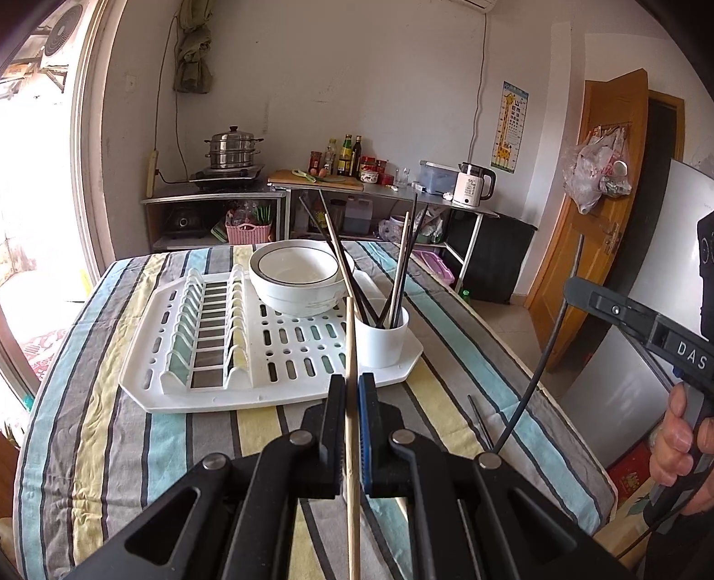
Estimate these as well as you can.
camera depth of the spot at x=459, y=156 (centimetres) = 163.1
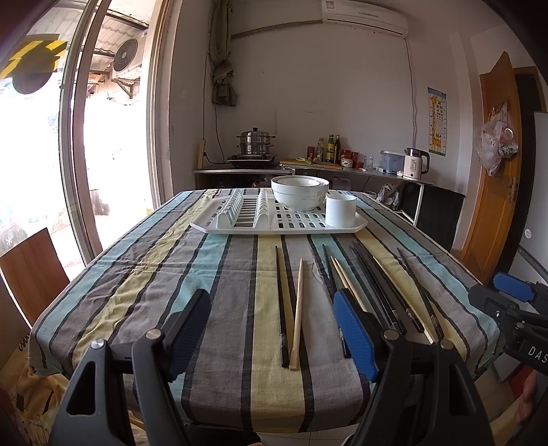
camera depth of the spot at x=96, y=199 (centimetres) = 238.0
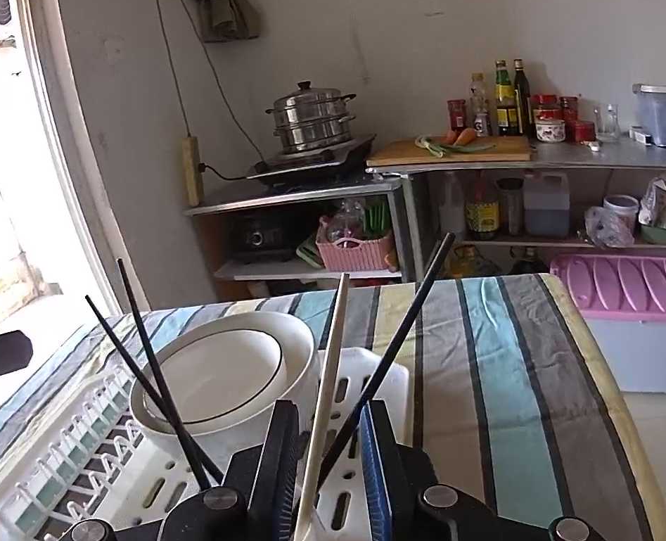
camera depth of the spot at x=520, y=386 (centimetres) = 33.8
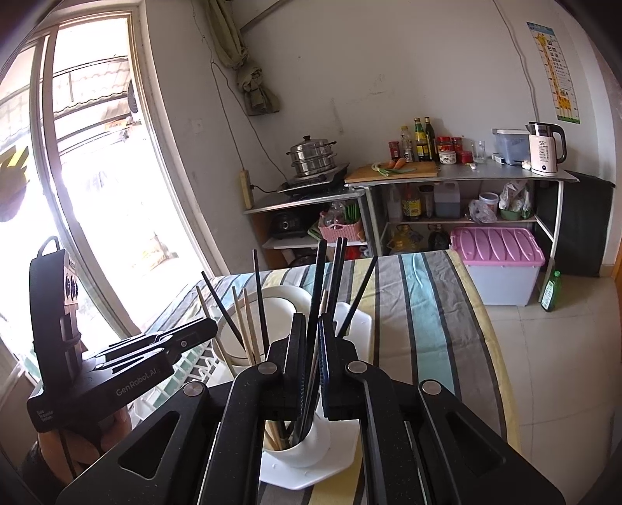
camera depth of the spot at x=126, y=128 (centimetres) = 204.3
